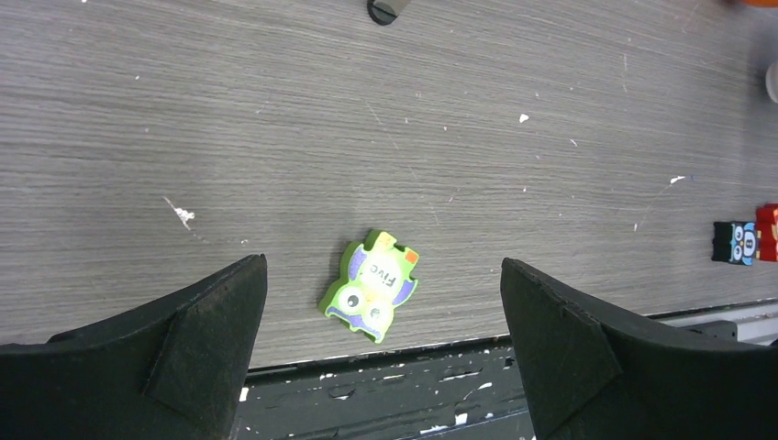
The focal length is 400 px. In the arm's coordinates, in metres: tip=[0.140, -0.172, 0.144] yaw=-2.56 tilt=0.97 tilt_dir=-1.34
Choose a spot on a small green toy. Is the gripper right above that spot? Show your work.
Small green toy: at (373, 286)
Spot straight below the gripper: (295, 251)
Gap right in the image ≈ 0.049 m
Gap up in the image ≈ -0.024 m
Image right, in the arm's axes = (cos(yaw), sin(yaw)) = (cos(-2.56), sin(-2.56)) = (-0.836, -0.549)
Image up, in the arm's axes = (-sin(yaw), cos(yaw)) = (0.549, -0.836)
Move = gap right × image right + gap up × image up = 0.049 × (-0.836, -0.549) + (-0.024) × (0.549, -0.836) = (-0.054, -0.007) m
Target = tip + move = (0.140, -0.172) + (-0.054, -0.007) = (0.086, -0.179) m
Distance to move = √((-0.054)² + (-0.007)²) = 0.054 m
Lined up (within 0.02 m)? 0.054 ≥ 0.02, so no
